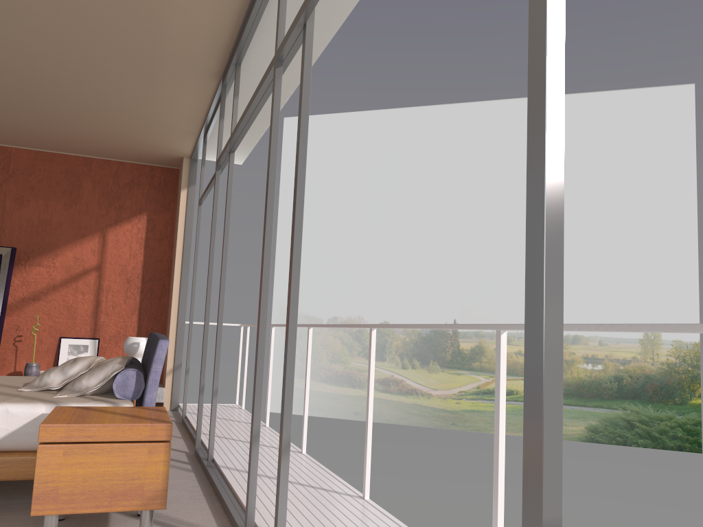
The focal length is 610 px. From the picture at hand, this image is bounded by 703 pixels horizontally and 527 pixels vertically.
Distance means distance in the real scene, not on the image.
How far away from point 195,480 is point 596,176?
69.4 ft

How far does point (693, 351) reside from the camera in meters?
20.4

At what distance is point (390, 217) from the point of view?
24.6 m

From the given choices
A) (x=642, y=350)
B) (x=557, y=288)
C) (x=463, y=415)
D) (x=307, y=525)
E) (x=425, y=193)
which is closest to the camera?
(x=557, y=288)

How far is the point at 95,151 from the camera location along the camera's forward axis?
7.66 m

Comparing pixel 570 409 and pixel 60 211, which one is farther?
pixel 570 409

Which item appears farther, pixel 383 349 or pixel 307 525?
pixel 383 349

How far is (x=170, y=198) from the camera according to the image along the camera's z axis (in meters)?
8.19

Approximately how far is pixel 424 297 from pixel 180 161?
660 inches

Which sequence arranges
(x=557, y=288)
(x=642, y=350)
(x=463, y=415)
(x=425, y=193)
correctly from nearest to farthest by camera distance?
(x=557, y=288), (x=642, y=350), (x=463, y=415), (x=425, y=193)

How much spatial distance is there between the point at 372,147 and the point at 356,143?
736 millimetres

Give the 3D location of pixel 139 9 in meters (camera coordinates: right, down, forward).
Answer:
(-1.45, -1.74, 4.16)

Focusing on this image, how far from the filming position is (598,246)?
21.8 meters

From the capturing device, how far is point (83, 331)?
7667 millimetres

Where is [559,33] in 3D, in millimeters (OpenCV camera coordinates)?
(336, -373, 986)

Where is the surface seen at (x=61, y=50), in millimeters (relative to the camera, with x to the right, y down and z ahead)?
(-2312, -1699, 4852)

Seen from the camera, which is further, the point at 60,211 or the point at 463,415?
the point at 463,415

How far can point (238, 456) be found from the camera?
4.54 meters

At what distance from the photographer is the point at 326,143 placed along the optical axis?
25965 millimetres

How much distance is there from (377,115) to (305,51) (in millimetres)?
23300

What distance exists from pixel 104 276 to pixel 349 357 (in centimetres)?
1728

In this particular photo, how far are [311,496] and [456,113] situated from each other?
22395 millimetres

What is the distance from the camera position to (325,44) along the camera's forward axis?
455cm
